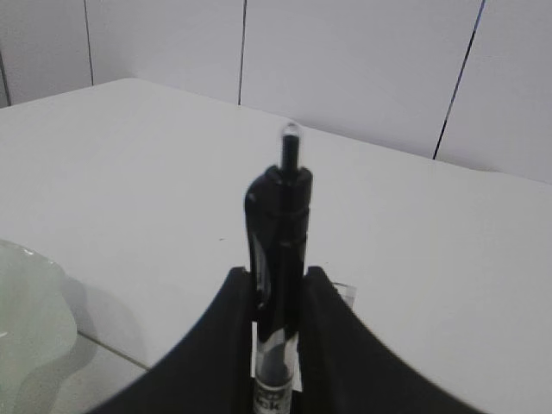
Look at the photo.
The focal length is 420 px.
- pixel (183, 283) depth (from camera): 0.40 metres
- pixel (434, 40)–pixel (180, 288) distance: 0.53 metres
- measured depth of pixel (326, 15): 0.72 metres
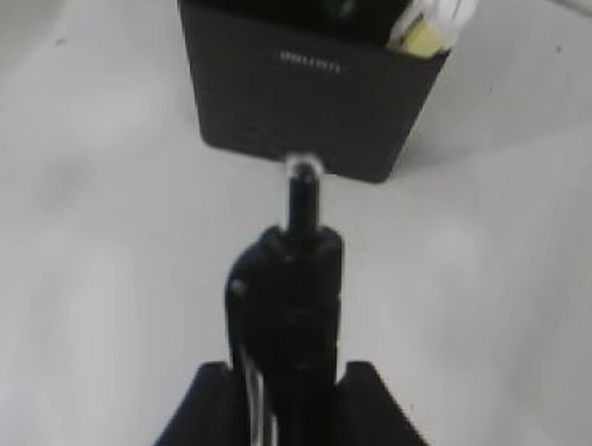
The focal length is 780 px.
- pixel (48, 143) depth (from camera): 0.30 metres
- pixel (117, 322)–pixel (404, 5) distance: 0.15 metres
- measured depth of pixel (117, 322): 0.28 metres
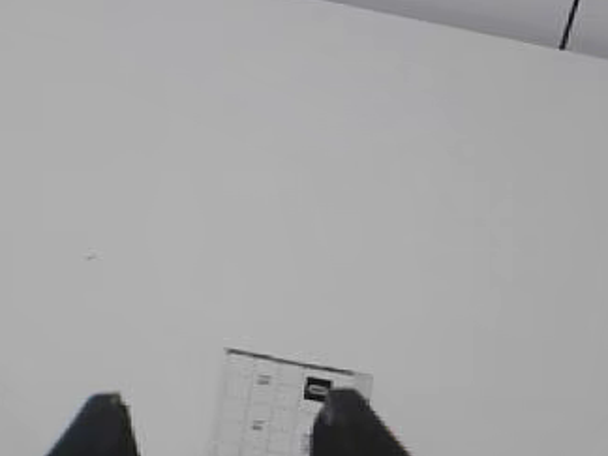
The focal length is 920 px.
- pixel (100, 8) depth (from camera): 0.71 metres
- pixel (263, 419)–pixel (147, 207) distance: 0.32 metres
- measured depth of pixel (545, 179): 0.55 metres
